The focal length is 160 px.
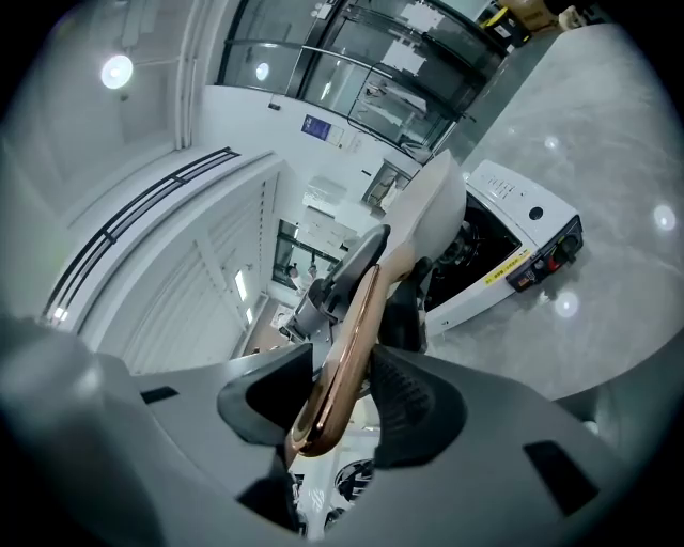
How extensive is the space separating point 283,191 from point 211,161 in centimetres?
135.5

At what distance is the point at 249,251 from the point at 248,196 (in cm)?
137.2

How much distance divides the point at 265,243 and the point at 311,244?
1.472 metres

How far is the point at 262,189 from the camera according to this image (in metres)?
2.656

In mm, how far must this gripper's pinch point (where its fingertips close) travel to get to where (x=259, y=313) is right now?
5225

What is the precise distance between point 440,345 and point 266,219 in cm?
371.4

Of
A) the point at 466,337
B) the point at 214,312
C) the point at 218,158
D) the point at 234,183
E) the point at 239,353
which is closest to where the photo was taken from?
the point at 466,337

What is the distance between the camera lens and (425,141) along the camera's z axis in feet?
6.223

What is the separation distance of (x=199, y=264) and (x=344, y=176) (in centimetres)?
248.9

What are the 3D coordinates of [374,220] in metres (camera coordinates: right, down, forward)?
(0.488, -0.751, 2.441)

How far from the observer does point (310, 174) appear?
2.429 metres

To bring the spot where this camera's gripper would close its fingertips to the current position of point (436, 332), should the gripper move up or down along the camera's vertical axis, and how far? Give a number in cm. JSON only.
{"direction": "down", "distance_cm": 6.7}

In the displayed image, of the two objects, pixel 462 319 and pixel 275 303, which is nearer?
pixel 462 319

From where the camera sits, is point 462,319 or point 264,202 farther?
point 264,202

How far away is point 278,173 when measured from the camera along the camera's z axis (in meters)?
2.485

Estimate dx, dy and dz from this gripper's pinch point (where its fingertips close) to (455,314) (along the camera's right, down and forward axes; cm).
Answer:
(18.5, 2.0, 11.5)

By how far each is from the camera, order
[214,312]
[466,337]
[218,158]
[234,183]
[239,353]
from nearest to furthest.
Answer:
[466,337] → [234,183] → [218,158] → [214,312] → [239,353]

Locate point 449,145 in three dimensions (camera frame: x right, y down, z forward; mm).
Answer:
(1486, -1725, 1700)

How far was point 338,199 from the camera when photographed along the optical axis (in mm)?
2431

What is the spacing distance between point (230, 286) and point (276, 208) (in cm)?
180.4

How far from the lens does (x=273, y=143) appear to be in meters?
2.095

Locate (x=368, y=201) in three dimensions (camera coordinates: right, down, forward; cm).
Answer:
(37.7, -102.2, 233.3)

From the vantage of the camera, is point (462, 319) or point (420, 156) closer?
point (462, 319)

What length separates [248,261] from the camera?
3446 mm

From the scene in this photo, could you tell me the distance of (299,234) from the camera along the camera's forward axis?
3.039m

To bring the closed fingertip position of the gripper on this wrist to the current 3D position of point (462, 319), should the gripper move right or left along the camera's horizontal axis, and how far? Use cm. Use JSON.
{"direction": "right", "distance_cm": 20.6}

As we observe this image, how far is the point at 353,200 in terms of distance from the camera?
2329 mm
